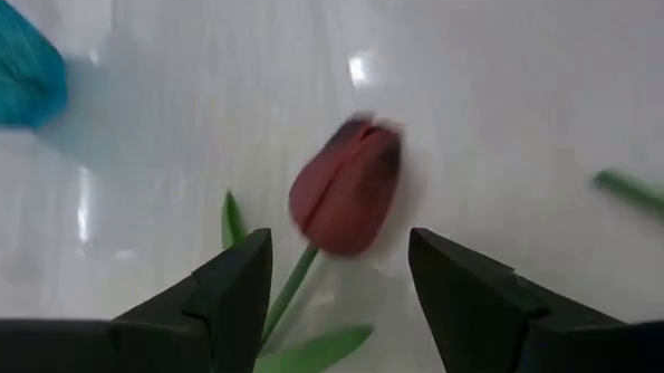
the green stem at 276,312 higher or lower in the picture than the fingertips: Lower
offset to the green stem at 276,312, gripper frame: Left 2.4 cm / down 4.1 cm / forward 2.3 cm
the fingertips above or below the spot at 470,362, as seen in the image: Above
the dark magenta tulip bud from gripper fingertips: 1.9 cm
